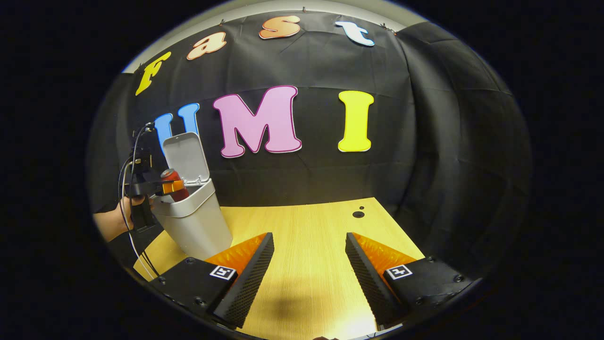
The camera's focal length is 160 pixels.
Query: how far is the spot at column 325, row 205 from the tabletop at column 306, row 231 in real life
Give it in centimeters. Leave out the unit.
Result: 22.6
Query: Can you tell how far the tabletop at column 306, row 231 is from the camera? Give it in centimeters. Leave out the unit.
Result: 56.2
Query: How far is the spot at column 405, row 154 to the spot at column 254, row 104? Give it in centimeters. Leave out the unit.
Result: 82.5
